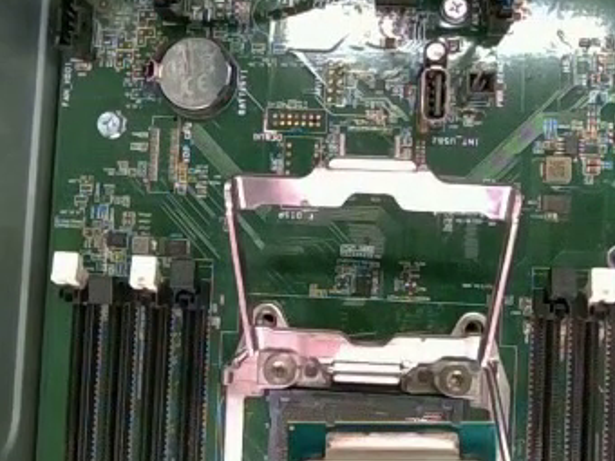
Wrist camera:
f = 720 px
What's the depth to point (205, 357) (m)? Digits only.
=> 0.196
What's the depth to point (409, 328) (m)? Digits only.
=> 0.194
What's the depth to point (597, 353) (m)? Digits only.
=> 0.185
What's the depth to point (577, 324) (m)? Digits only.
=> 0.186
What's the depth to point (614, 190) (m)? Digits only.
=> 0.190
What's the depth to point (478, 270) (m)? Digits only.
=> 0.192
